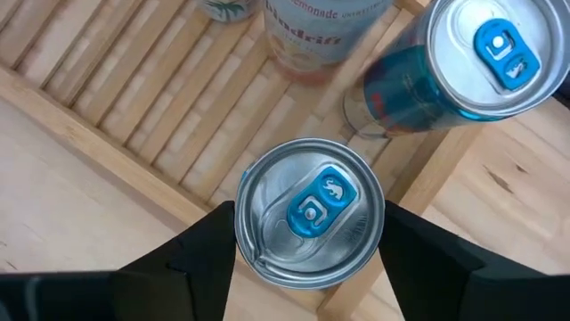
Swinging the camera left or right: which one points it more away from the blue-bodied can at (x=472, y=67)?
left
A curtain drawn across the picture starting from the left side would cover which first, the Spindrift can at (x=309, y=201) or the blue-bodied can at (x=472, y=67)?
the Spindrift can
Turn the image a quarter turn counterclockwise. Which of the blue-bodied can at (x=472, y=67) or the Spindrift can at (x=309, y=201) would then be further left?
the blue-bodied can
